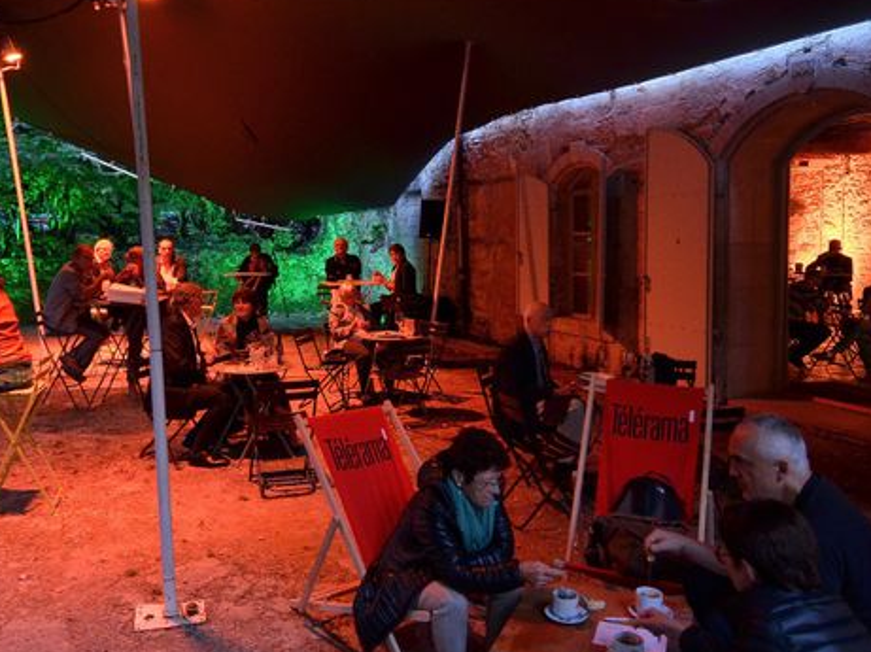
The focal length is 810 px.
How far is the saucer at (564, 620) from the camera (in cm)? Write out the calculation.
Opposite edges: (542, 614), (590, 617)
True size ≈ 15.6 cm
Apparent size = √((590 − 542)² + (617 − 614)²) = 48 px
Distance from the camera = focal length × true size ÷ apparent size = 810 × 15.6 ÷ 48 = 263.2 cm
